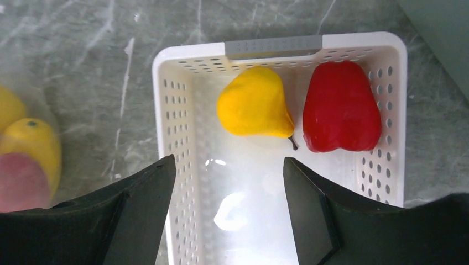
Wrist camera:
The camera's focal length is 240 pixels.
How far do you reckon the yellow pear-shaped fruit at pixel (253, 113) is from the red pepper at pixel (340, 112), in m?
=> About 0.078 m.
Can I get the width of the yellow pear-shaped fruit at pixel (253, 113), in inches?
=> About 2.6 in.
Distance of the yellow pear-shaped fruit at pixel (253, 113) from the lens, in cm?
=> About 22.2 cm.
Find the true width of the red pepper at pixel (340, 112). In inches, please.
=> About 2.5 in.
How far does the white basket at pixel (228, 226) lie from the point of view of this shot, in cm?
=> About 30.4 cm.
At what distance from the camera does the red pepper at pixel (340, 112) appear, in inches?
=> About 8.4 in.
